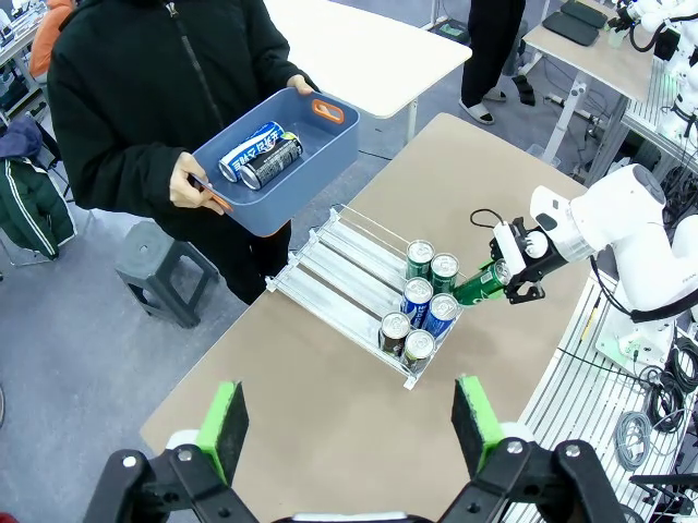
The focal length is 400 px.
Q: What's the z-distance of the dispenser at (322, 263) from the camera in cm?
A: 87.6 cm
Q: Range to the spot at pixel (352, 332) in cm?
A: 79.5 cm
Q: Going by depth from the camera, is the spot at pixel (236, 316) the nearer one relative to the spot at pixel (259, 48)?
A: No
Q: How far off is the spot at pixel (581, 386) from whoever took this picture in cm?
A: 83.7 cm
